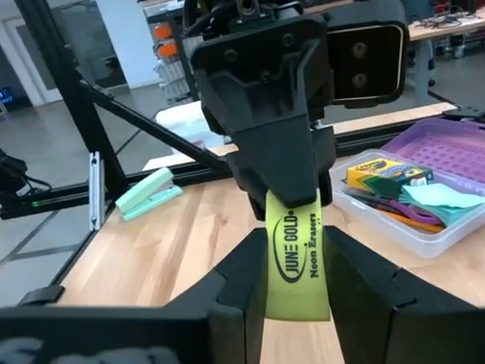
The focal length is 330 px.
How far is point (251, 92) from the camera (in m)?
0.138
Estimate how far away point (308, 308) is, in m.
0.097
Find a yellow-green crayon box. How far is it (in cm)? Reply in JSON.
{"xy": [379, 176], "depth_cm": 45.4}
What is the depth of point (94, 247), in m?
0.537
